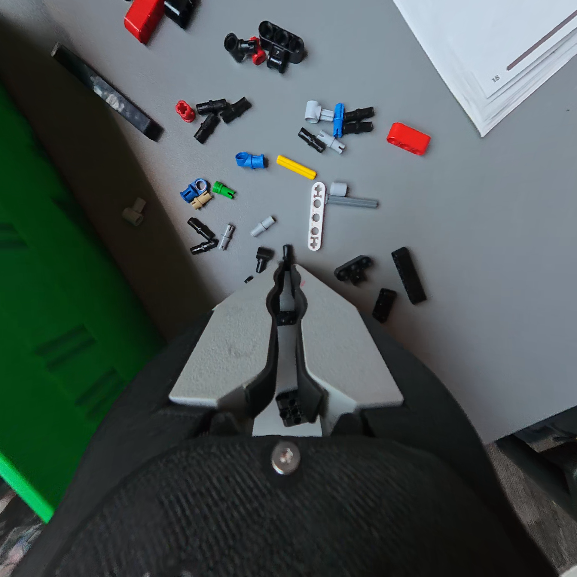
Give me the depth of the black pin at (287, 253). [cm] No need to be exact. Roughly 15 cm.
How much distance separates the camera from pixel (330, 412)? [cm] No need to be exact. 7 cm, roughly.
Give an estimate of the distance between the black pin at (287, 253) and pixel (104, 241). [cm] No need to be exact. Just about 11 cm.
